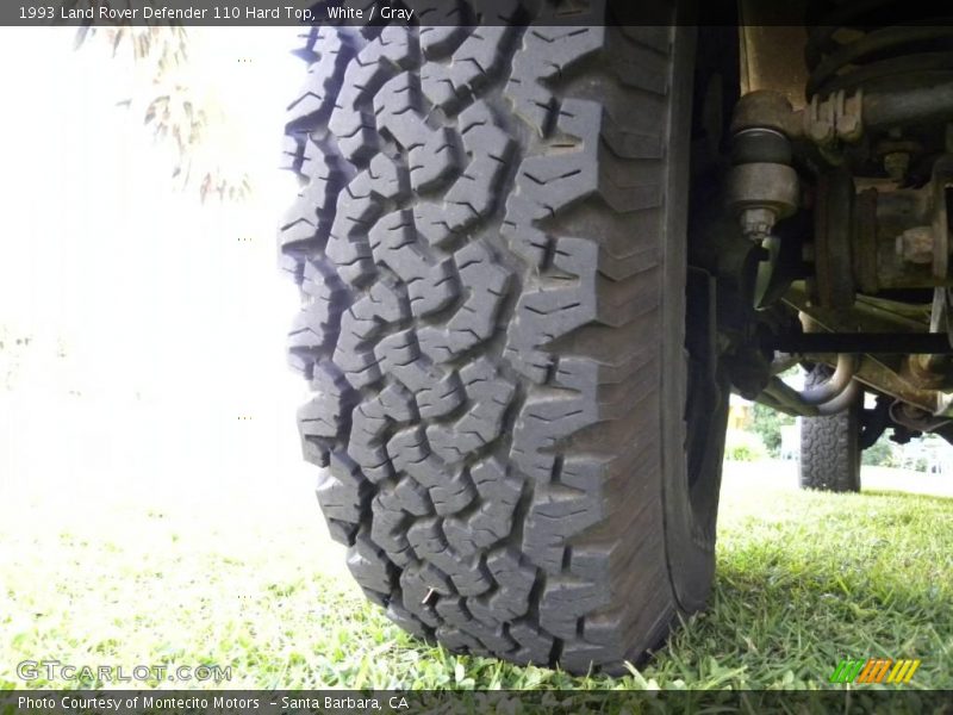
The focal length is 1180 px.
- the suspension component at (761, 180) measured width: 0.06 m.
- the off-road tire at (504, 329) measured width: 0.30 m.
